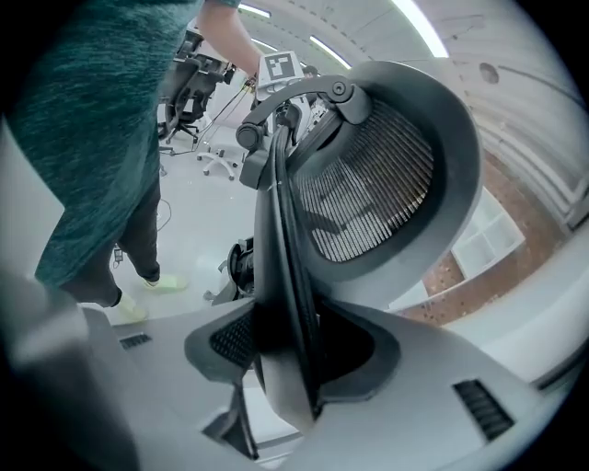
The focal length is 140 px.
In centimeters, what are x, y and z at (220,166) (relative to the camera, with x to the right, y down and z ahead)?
(-94.5, -83.5, 155.5)

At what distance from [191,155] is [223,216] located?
3.393 ft

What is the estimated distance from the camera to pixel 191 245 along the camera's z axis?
0.994 m

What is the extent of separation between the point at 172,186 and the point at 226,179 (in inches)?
24.05

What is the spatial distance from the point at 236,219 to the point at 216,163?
0.897 metres

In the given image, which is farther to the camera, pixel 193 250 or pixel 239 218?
pixel 239 218

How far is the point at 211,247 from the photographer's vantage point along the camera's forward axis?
3.499ft

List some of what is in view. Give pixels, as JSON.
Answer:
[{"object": "backrest", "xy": [377, 185]}]

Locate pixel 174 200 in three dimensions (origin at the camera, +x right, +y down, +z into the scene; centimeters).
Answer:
(-115.2, -30.9, 106.9)

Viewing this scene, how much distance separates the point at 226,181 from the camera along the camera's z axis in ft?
4.907

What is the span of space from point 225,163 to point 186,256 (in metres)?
1.130

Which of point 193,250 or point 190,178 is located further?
point 190,178

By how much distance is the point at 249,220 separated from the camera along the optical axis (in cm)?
139.6

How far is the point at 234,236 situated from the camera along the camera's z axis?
3.991ft

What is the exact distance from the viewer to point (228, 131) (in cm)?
133.4

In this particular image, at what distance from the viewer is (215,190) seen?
1355mm

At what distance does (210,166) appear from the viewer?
135.0 centimetres
